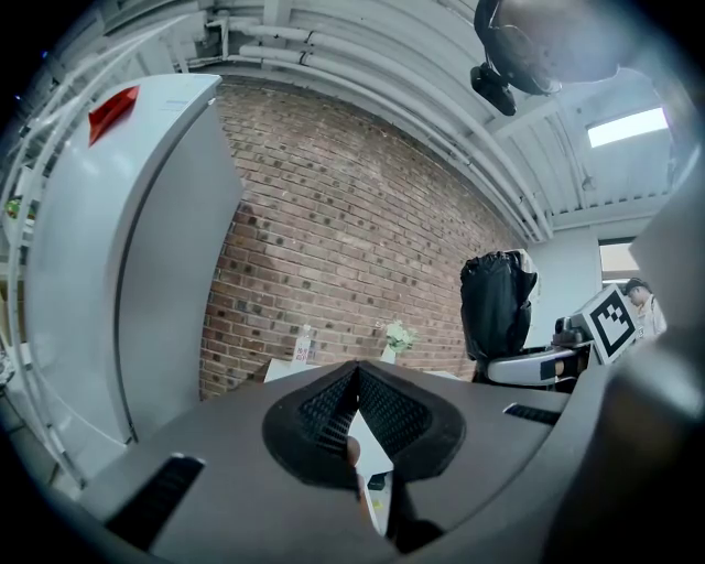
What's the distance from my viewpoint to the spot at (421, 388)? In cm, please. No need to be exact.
approx. 7 centimetres
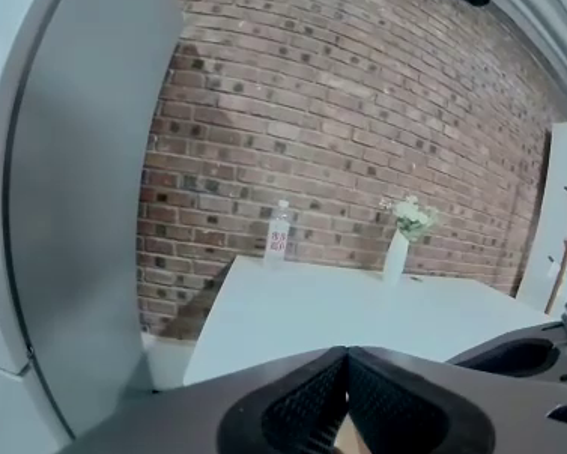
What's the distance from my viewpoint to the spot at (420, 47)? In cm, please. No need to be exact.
approx. 73 centimetres
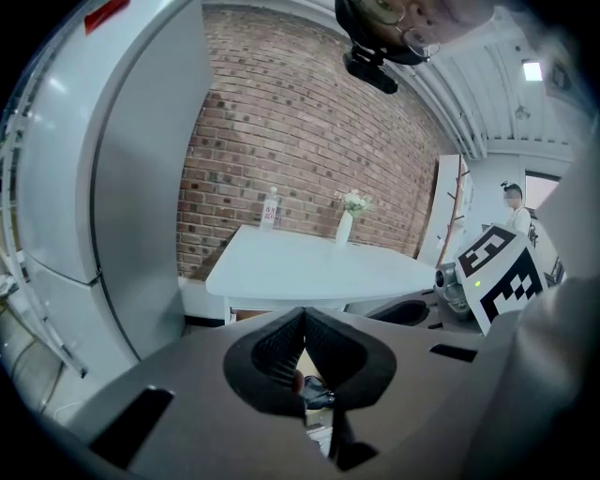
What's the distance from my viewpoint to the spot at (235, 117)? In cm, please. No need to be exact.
approx. 57 centimetres
